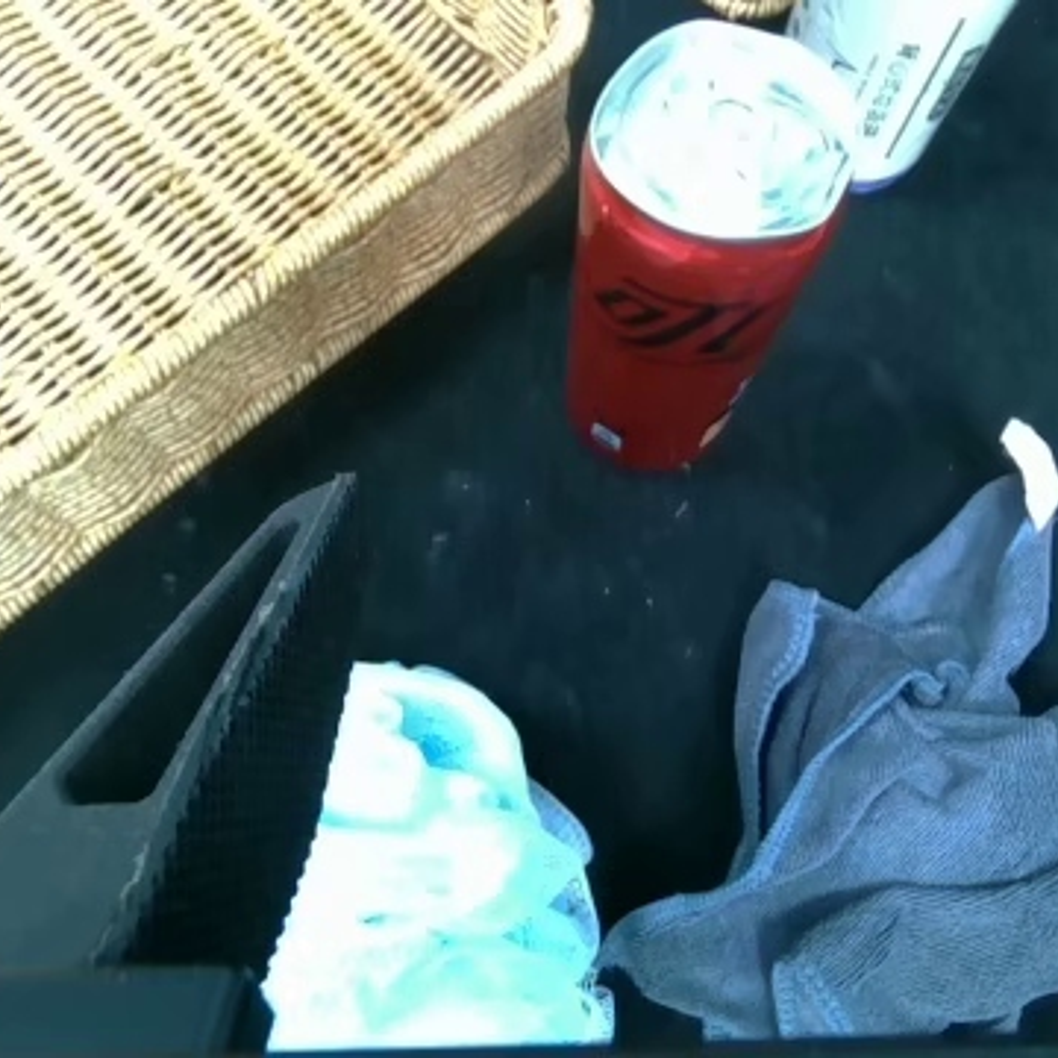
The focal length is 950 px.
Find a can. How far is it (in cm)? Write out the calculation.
Position in the image: (695, 251)
Opposite edges: (581, 210), (804, 284)
Apparent size = √((804 - 581)² + (284 - 210)²) = 235 px
Actual size ≈ 5.0 cm
Distance from the camera = focal length · actual size / apparent size = 950 · 5.0 / 235 = 20.2 cm
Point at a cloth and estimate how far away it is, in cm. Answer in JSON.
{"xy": [927, 794], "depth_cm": 26.0}
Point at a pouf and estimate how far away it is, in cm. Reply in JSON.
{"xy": [427, 883], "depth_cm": 19.6}
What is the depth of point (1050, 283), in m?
0.360
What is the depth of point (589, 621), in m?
0.306
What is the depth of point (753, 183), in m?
0.188
